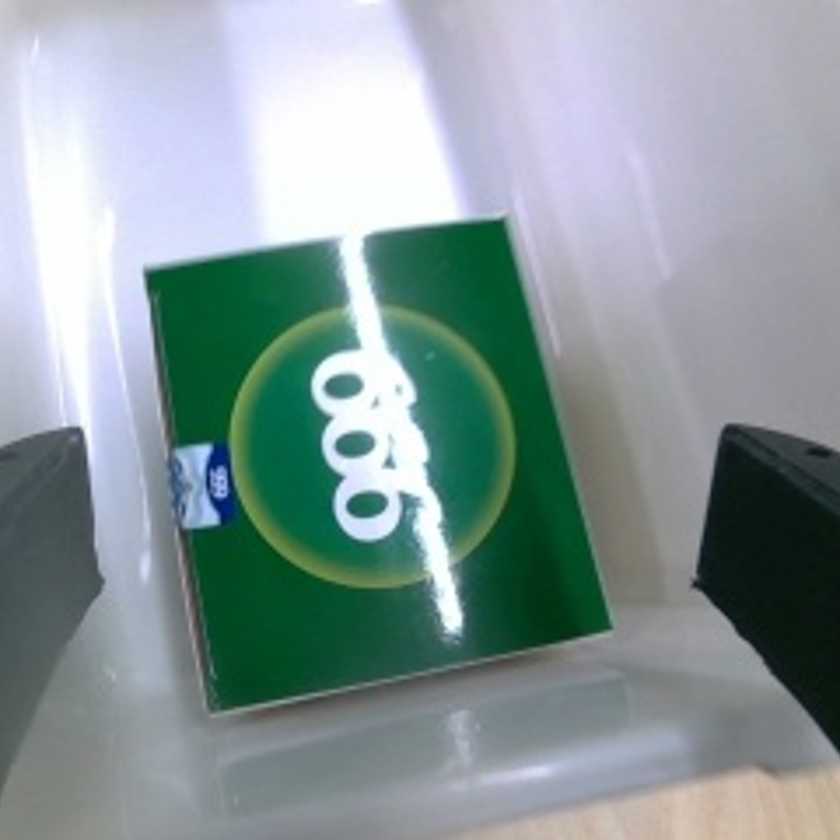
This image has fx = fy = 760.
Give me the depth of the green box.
14.1 centimetres.
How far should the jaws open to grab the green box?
7.3 centimetres.
